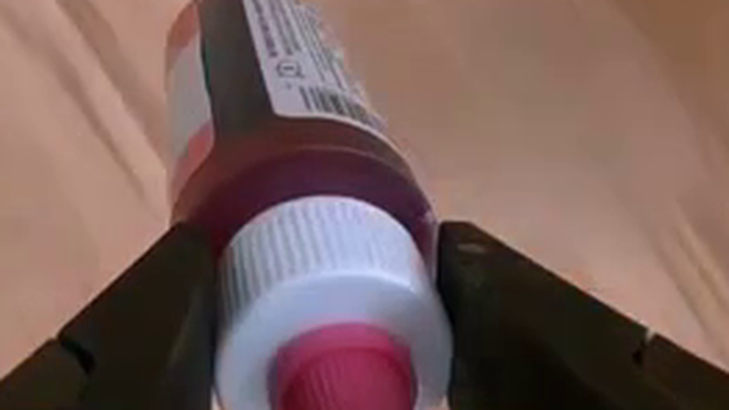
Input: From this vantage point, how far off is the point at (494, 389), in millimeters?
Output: 87 millimeters
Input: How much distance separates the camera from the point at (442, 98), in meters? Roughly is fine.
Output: 0.26 meters
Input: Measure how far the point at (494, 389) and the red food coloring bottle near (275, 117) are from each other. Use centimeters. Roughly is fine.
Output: 4 centimeters
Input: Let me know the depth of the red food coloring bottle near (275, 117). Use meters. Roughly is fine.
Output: 0.11 meters
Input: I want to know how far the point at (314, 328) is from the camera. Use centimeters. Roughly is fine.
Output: 9 centimeters
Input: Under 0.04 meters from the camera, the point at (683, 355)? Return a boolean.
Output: false
